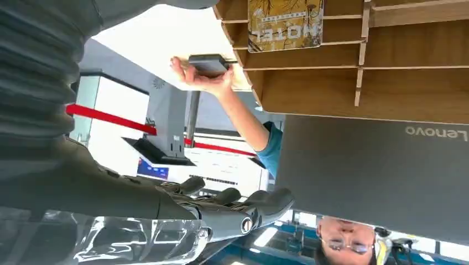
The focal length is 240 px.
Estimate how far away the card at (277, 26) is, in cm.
17.5
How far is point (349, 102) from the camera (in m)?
0.237
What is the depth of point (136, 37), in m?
0.433
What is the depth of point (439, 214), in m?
0.256
